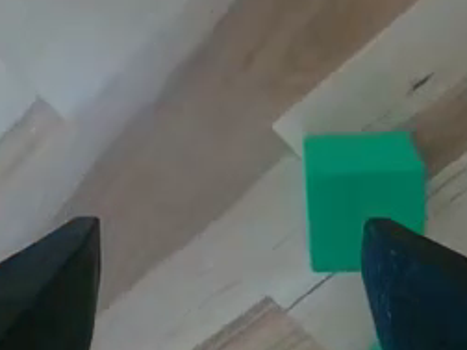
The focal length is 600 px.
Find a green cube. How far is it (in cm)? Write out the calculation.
Pixel: (362, 167)
Opposite edges: (306, 205), (424, 199)
Apparent span = sqrt((424 - 306)^2 + (205 - 199)^2) = 118 px
True span: about 3.1 cm
Distance from the camera = focal length * true span / apparent span = 600 * 3.1 / 118 = 15.8 cm
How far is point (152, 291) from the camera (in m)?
0.214
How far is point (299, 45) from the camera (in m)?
0.178
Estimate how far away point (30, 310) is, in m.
0.071
